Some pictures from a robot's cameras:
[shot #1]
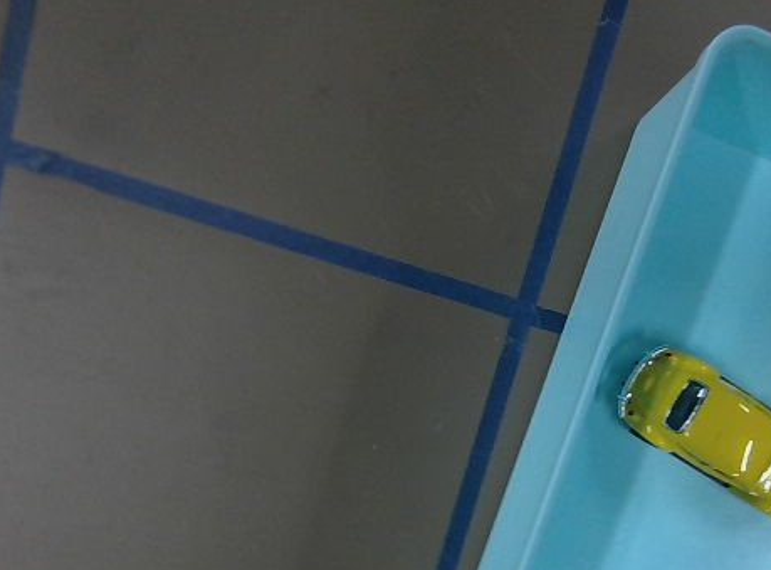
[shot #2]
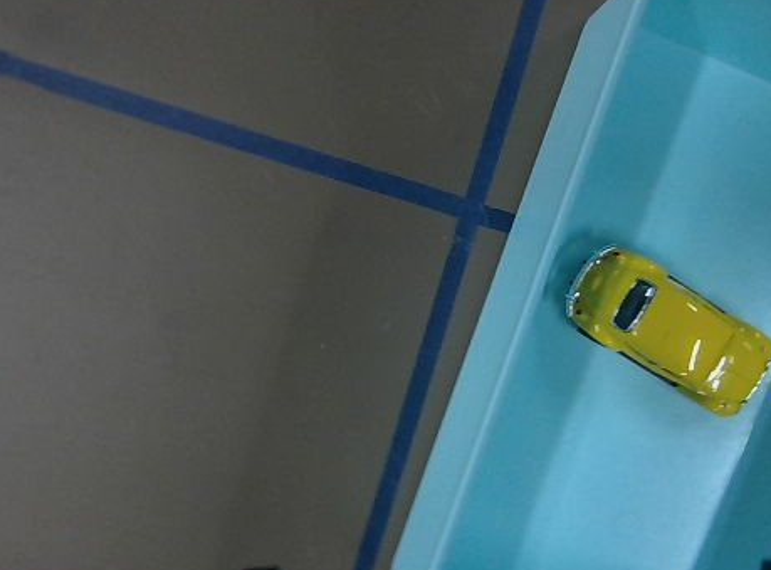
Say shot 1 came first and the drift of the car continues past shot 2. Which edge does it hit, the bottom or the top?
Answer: the top
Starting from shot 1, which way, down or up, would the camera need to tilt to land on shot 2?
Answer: down
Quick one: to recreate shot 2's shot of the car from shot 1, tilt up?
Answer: no
